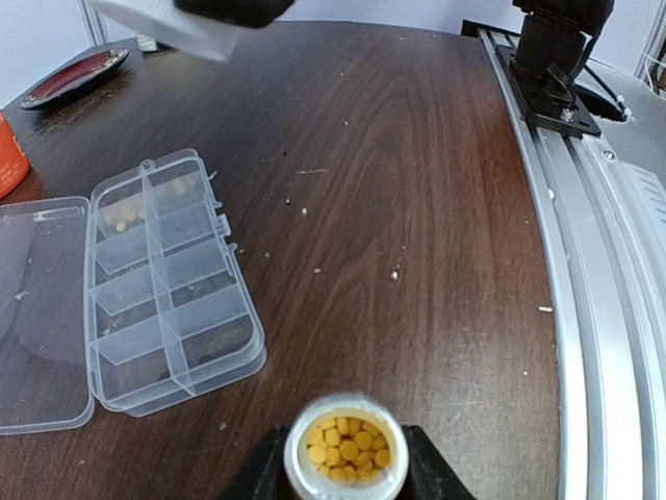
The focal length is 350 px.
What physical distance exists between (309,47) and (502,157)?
9.84 inches

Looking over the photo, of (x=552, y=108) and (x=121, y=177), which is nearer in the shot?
(x=121, y=177)

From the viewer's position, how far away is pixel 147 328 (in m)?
0.111

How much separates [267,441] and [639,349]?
0.518 ft

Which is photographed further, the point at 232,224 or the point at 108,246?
the point at 232,224

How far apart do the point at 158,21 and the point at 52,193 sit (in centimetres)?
23.9

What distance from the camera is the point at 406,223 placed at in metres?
0.163

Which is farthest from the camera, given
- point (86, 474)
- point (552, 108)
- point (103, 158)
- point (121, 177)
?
point (552, 108)

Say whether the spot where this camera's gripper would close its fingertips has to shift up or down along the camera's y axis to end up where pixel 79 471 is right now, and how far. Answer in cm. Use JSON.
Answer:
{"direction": "down", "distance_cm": 2.6}

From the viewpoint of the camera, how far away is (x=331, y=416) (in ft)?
0.204

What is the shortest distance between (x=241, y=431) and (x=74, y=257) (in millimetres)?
134

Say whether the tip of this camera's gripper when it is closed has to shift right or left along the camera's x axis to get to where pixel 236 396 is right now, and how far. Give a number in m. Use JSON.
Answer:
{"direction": "left", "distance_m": 0.038}

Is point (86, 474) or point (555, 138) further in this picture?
point (555, 138)

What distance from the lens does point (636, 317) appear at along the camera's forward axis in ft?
0.413

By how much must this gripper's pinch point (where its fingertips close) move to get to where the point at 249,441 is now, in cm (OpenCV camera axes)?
(-3.2, 0.7, 1.0)

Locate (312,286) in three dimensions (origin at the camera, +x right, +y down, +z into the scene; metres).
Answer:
(-0.012, 0.011, 0.141)

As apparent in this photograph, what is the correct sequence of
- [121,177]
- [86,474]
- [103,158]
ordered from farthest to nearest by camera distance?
[103,158] → [121,177] → [86,474]

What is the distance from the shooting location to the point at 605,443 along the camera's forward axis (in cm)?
9.4

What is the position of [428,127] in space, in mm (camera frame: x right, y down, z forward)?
(58, -89, 219)

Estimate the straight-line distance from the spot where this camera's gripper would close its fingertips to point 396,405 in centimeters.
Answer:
2.5

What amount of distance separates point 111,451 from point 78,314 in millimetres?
69

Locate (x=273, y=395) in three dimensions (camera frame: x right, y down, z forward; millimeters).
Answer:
(-24, 47, 113)

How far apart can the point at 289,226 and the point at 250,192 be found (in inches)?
1.39

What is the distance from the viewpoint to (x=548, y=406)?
0.350ft

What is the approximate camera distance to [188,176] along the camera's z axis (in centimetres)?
16.1

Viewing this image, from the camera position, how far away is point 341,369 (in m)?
0.120

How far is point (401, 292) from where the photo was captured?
0.140m
